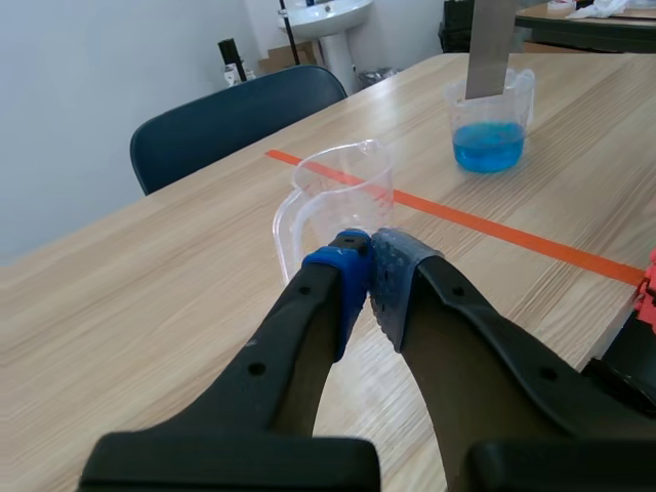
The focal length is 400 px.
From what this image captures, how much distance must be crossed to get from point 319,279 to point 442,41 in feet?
8.998

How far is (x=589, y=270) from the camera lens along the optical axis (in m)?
0.314

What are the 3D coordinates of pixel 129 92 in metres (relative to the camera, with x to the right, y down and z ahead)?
(-0.983, -0.783, 1.946)

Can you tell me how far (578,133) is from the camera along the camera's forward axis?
0.493 m

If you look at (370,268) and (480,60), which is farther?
(480,60)

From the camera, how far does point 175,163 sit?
705 mm

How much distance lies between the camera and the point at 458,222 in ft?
1.310

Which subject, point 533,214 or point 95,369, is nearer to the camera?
point 95,369

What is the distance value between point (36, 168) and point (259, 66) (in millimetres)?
1348

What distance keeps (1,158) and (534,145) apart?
6.576ft

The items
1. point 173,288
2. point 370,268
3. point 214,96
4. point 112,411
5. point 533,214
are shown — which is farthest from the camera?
point 214,96

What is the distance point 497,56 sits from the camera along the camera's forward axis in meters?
0.428

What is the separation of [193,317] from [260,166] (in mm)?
315

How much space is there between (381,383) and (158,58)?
87.38 inches

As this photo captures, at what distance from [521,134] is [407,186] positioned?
0.133 meters

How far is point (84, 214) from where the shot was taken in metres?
1.928

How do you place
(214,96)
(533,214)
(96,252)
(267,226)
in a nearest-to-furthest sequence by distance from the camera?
(533,214) → (267,226) → (96,252) → (214,96)

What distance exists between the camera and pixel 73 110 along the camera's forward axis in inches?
70.58

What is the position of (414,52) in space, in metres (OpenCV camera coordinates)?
(0.516, -1.247, 2.489)

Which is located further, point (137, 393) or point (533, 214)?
point (533, 214)

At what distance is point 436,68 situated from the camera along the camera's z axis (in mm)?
848

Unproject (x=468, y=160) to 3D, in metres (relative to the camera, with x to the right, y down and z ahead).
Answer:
(0.156, -0.106, 0.457)

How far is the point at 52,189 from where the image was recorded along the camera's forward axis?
1.810 metres
